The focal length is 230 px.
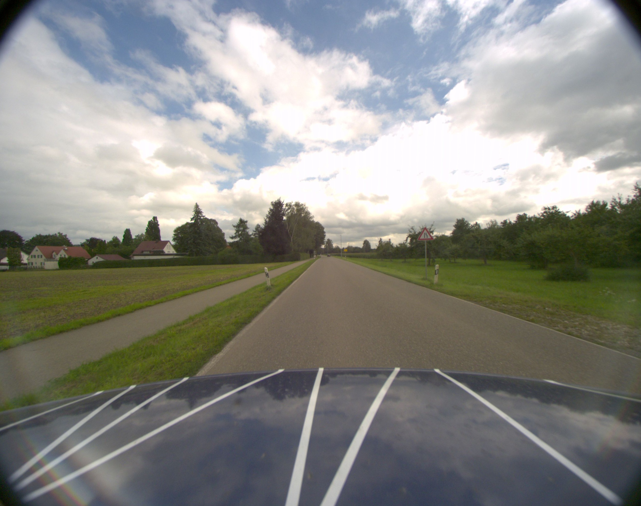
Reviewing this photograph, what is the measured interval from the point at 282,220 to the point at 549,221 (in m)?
63.0

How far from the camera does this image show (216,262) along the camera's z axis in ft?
241

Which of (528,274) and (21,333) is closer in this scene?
(21,333)

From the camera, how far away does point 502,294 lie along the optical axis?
29.6 feet

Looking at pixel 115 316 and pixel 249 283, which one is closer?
pixel 115 316

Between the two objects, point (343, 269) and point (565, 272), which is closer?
point (565, 272)

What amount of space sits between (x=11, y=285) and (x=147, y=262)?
5737cm

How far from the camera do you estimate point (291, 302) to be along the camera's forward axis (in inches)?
311

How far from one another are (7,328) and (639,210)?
36885 mm

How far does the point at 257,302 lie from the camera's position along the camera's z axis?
7840 millimetres

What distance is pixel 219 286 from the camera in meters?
15.5

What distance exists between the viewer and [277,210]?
7219 cm

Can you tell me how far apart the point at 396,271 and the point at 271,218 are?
190 feet

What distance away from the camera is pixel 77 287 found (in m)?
21.1

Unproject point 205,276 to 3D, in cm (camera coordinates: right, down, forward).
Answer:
(-1395, 251, 2702)

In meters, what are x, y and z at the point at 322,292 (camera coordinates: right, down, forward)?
(0.03, 1.57, 9.48)

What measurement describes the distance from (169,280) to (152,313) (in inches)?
746

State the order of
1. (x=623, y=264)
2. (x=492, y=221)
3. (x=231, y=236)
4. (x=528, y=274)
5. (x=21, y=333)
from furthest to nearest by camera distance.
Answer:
(x=231, y=236) → (x=492, y=221) → (x=623, y=264) → (x=528, y=274) → (x=21, y=333)

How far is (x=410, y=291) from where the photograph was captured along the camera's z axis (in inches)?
392

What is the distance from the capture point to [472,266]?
34.4m

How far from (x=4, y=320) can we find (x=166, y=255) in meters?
81.8

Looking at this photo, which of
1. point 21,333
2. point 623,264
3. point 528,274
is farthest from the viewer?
point 623,264

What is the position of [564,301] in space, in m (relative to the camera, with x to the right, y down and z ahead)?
(8.06, 1.53, 7.47)
